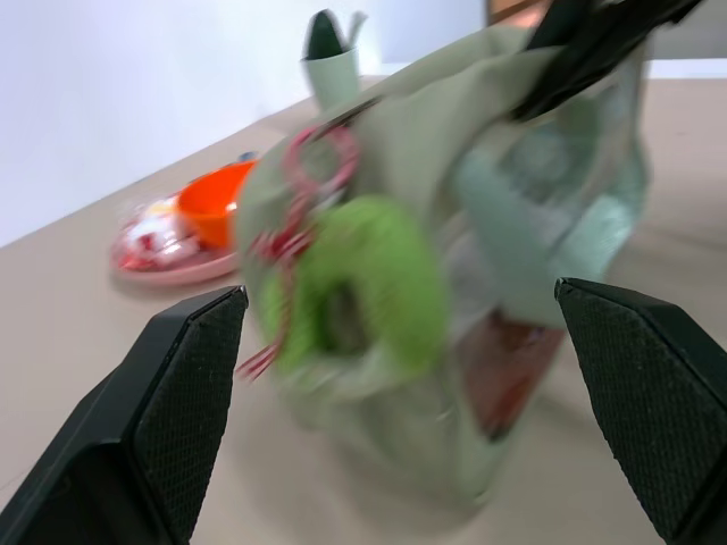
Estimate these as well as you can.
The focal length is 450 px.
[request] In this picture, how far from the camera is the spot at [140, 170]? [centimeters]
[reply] Around 66.4 centimeters.
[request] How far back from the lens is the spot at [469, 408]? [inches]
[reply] It's roughly 6.3 inches from the lens.
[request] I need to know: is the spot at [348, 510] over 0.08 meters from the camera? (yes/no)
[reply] yes
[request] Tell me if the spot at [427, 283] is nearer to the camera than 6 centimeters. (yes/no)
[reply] no
